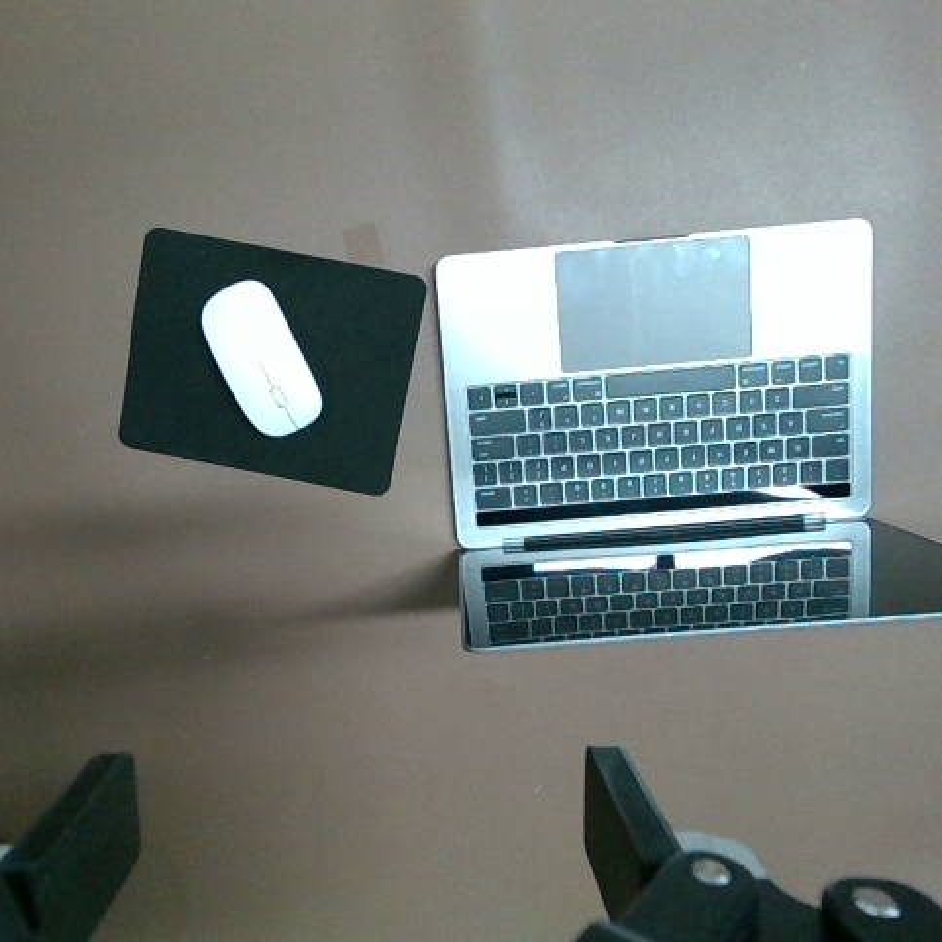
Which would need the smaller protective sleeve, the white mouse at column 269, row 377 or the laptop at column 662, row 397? the white mouse
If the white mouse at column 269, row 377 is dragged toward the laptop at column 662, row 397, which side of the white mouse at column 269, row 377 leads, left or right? right
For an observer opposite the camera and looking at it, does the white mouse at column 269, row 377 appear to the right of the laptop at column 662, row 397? yes
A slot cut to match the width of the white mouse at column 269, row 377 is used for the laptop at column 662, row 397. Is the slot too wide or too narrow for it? too narrow
